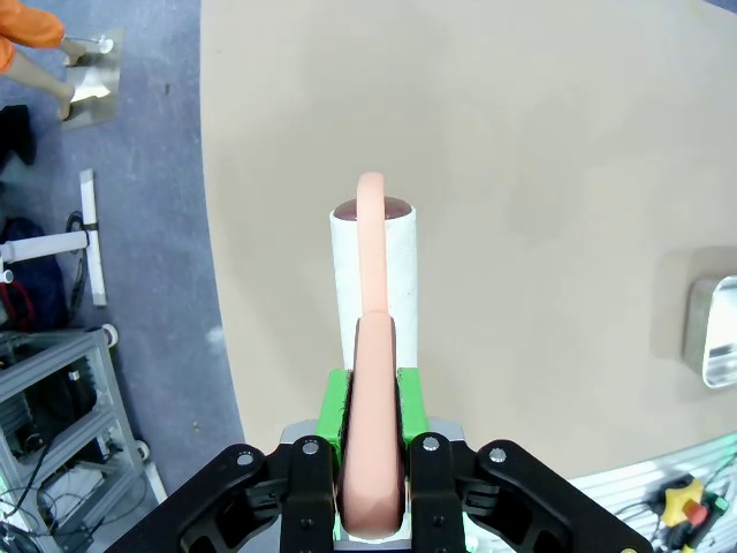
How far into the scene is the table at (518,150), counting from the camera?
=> Estimated at 372 millimeters.
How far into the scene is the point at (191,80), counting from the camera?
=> Estimated at 1171 millimeters.
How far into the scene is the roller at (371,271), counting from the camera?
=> Estimated at 174 millimeters.
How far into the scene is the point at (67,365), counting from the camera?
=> Estimated at 1140 millimeters.
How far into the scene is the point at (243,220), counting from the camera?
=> Estimated at 397 millimeters.
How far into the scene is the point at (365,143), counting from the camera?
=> Estimated at 379 millimeters.
